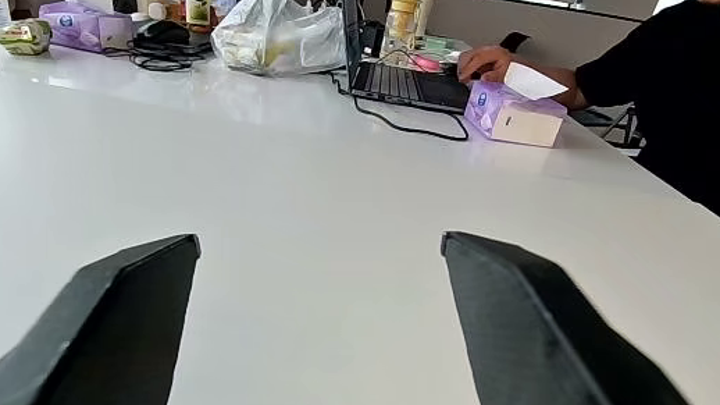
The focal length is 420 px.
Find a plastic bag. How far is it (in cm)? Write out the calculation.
Pixel: (270, 34)
Edge pixels: (224, 62), (311, 10)
Apparent size = √((311 - 224)² + (62 - 10)²) = 101 px
Physical size ≈ 19.3 cm
Distance from the camera = focal length × physical size / apparent size = 420 × 19.3 / 101 = 80.3 cm
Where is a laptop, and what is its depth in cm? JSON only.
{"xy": [385, 82], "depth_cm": 82.8}
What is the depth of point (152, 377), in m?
0.08
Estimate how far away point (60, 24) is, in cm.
73.0
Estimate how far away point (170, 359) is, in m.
0.09
